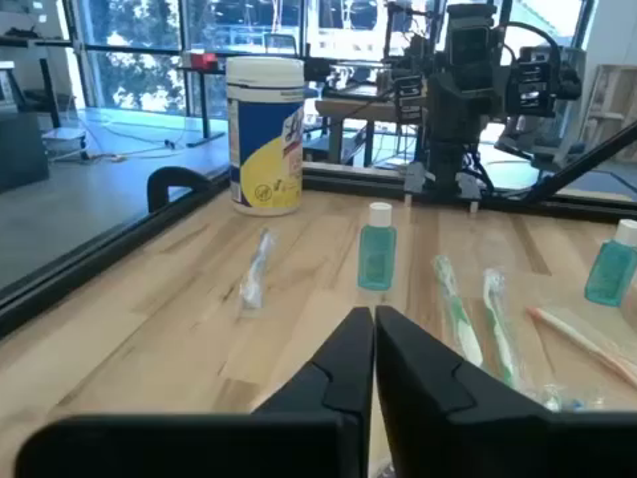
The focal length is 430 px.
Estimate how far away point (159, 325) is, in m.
0.377
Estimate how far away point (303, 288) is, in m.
0.450
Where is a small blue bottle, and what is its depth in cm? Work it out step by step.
Location: (616, 264)
Opposite edges: (599, 303), (634, 221)
Apparent size = √((634 − 599)² + (303 − 221)²) = 89 px
Actual size ≈ 9.2 cm
Depth = focal length × actual size / apparent size = 430 × 9.2 / 89 = 44.4 cm
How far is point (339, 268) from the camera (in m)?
0.495
